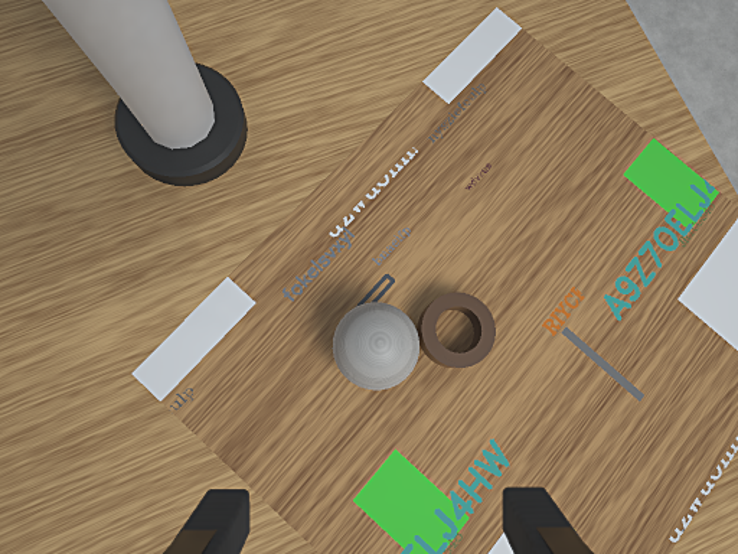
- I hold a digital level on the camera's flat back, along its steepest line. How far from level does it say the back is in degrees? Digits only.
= 12
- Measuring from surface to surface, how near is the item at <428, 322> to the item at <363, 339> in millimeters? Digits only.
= 7
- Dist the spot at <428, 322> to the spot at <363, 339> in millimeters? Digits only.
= 61
